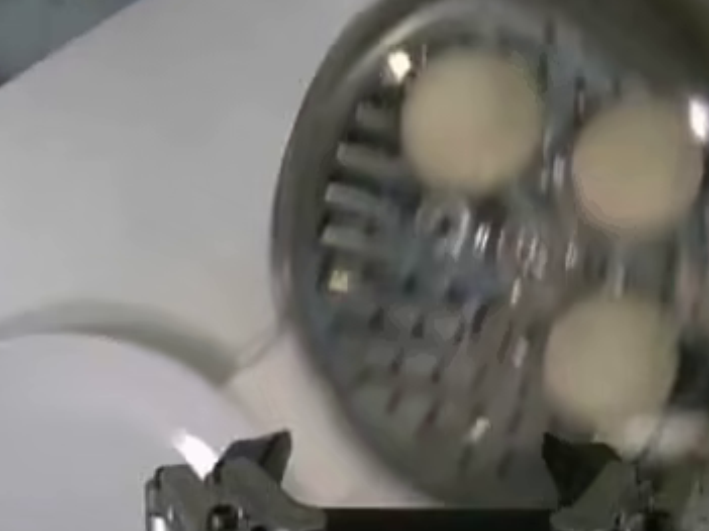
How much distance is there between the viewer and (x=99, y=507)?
481mm

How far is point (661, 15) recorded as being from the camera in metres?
0.370

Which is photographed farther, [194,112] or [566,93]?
[194,112]

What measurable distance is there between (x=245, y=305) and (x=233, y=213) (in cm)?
7.0

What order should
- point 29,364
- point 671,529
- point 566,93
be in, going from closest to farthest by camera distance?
1. point 671,529
2. point 566,93
3. point 29,364

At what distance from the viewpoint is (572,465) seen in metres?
0.189

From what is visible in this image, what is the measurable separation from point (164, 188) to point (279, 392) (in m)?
0.174

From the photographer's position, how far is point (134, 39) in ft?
1.629

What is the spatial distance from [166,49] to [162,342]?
0.709 feet

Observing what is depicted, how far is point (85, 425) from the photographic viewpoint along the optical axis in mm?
480

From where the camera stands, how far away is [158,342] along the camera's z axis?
49.2cm

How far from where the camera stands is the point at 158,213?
1.625ft

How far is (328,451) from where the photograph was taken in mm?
509

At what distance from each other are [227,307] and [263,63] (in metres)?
0.187

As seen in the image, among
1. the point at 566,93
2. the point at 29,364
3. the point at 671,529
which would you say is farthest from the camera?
the point at 29,364

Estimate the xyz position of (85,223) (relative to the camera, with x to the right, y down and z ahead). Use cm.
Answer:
(-19.3, -3.0, 48.8)

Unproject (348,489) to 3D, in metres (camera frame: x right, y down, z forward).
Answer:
(-0.005, 0.175, 0.512)

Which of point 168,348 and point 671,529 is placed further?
point 168,348

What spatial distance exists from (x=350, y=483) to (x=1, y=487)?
0.250 meters

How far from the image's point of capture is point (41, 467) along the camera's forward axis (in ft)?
1.561

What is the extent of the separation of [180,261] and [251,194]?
7.2 centimetres

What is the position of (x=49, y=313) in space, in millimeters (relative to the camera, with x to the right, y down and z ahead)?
(-218, 35, 482)

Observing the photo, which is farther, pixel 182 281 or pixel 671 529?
pixel 182 281
